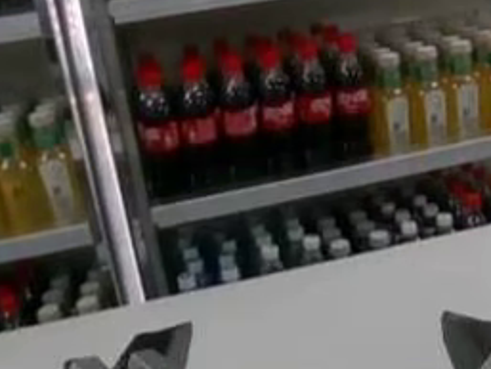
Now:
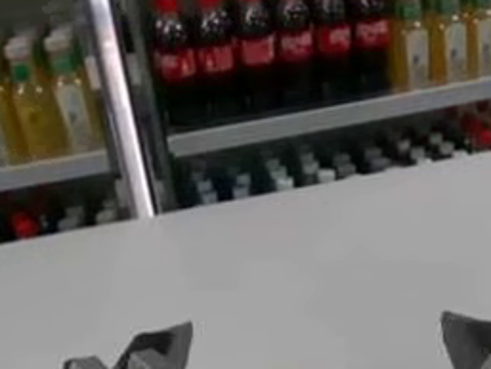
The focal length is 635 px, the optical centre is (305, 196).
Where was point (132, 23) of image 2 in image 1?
[117, 97]
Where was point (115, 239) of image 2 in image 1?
[92, 333]
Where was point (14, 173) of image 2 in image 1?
out of view
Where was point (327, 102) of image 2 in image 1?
[310, 169]
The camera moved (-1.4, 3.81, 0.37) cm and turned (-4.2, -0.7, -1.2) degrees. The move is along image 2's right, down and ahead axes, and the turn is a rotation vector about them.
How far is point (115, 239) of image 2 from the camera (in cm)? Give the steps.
Same point in image 1: (92, 333)
Lens distortion: small
Corrected for the turn = (92, 333) rotated by (4.2, 0.7, 1.2) degrees = (101, 280)
Shift in y = 280 - 239 = 41 px
Pixels from centre = 280 - 196 = 84 px
Depth = (focal length * move down - pixels from centre * move ahead) / shift = (635 * 3.81 - 84 * 0.37) / 41 = (2419.35 - 31.08) / 41 = 2388.27 / 41 = 58.3 cm
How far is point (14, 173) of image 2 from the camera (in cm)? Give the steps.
Same point in image 1: out of view, so can't triangulate
Depth ~ 105.5 cm
